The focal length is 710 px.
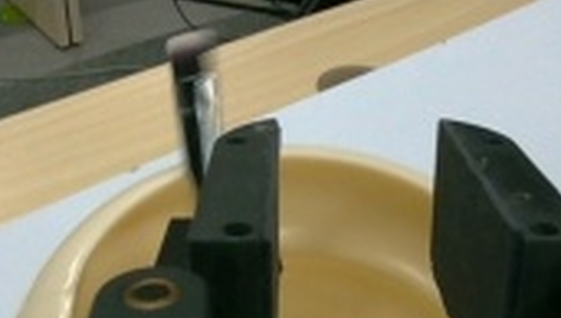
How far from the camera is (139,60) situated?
1633mm

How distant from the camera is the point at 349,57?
0.431 m

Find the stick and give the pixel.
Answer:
[195, 99]

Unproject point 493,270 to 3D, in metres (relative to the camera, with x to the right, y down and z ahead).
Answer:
(0.025, 0.013, 0.082)

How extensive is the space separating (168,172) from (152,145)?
0.215m

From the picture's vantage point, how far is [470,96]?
0.362m

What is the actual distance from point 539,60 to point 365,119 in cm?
12.4

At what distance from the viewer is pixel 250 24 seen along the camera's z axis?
174.3 centimetres

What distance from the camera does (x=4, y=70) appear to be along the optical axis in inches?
63.78

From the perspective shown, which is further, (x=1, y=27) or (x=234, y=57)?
(x=1, y=27)

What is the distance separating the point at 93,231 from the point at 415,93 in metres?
0.253

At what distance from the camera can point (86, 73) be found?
1.596 metres

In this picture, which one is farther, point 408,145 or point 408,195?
point 408,145

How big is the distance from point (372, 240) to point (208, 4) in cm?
174.2

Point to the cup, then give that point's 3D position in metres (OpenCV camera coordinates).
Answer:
(80, 267), at (-0.032, 0.017, 0.116)

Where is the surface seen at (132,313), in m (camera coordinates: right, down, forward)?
(-0.014, 0.014, 0.068)

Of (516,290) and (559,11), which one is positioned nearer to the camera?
(516,290)

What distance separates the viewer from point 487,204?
0.274 ft

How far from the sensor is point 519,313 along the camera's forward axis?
77 millimetres
